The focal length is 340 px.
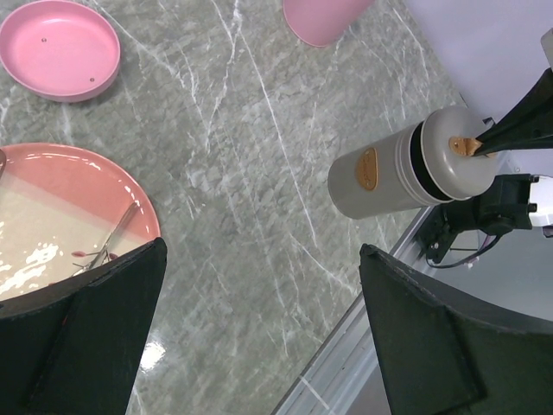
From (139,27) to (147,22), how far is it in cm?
1.3

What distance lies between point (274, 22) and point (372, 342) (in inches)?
20.18

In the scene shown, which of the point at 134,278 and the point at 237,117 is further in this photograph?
the point at 237,117

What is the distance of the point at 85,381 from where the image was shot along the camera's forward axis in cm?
8.8

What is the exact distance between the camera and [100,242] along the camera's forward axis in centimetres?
35.7

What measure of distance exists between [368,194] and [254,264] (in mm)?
177

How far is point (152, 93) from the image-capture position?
413 mm

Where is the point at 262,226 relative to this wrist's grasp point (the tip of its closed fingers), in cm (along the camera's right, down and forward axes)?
(-1.2, 0.6, 30.6)

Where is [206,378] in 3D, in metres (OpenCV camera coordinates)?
(-0.081, 0.198, 0.395)

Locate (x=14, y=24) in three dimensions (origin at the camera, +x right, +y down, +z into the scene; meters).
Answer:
(-0.267, -0.189, 0.343)

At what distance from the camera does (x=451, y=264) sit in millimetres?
619

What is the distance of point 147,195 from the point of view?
394 millimetres

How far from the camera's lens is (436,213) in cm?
60.4

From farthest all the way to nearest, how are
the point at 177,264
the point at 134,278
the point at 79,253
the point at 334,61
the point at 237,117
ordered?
the point at 334,61 > the point at 237,117 > the point at 177,264 > the point at 79,253 > the point at 134,278

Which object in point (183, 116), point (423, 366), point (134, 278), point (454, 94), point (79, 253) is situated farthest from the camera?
point (454, 94)

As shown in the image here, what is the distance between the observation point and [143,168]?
395mm

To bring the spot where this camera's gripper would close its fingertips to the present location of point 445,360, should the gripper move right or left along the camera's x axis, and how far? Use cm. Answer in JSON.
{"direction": "right", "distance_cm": 4.4}

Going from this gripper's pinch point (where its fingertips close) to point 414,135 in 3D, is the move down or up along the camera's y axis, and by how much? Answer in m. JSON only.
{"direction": "up", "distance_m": 0.103}

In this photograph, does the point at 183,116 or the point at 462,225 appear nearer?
the point at 183,116

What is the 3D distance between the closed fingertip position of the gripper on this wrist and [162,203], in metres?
0.282

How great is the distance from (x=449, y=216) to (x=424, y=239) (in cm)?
6.4

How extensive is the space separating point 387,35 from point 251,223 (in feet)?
1.510

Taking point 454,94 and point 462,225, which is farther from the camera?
point 454,94

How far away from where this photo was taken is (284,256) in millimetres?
466

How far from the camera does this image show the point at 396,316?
0.344ft

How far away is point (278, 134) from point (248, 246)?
168 millimetres

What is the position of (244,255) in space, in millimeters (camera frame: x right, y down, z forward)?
(-40, 59, 438)
